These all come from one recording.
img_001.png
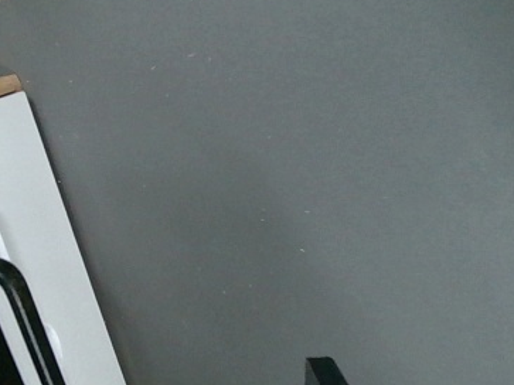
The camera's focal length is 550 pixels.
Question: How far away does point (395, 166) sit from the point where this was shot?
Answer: ~41.8 cm

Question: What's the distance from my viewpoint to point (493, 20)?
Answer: ~38.7 cm

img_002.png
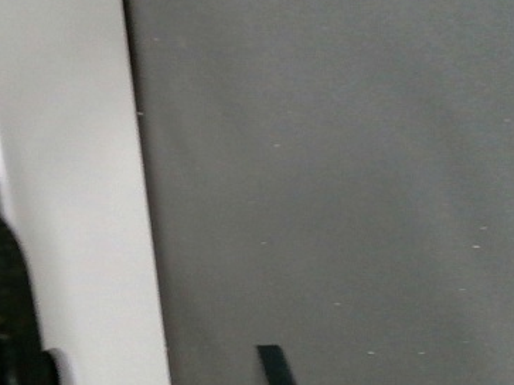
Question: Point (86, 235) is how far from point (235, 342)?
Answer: ~11.5 cm

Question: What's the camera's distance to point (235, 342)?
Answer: ~28.7 cm

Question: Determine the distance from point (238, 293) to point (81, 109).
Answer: ~12.5 cm

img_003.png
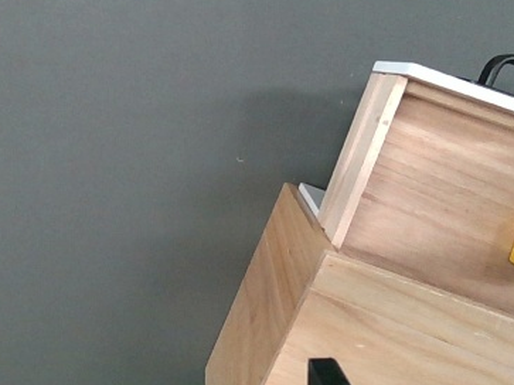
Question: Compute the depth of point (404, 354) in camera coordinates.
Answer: ~44.6 cm

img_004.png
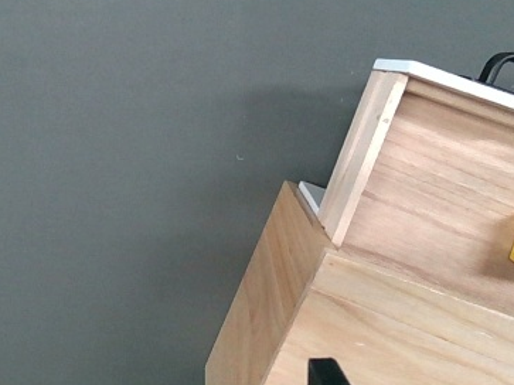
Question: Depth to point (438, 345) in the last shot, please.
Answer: ~44.5 cm

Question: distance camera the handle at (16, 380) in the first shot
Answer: ~28.8 cm

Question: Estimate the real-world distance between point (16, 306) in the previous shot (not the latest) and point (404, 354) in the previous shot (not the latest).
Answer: ~44.6 cm

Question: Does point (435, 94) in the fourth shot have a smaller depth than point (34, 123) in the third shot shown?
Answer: yes

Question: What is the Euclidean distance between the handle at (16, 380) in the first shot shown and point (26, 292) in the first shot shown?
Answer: ~5.3 cm

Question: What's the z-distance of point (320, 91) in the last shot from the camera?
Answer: ~59.4 cm

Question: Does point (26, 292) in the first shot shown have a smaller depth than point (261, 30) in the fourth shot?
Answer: yes

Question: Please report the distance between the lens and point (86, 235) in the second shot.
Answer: ~20.8 cm

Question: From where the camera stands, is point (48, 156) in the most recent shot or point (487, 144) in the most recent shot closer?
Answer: point (487, 144) in the most recent shot

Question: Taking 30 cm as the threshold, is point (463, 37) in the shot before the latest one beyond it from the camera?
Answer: yes

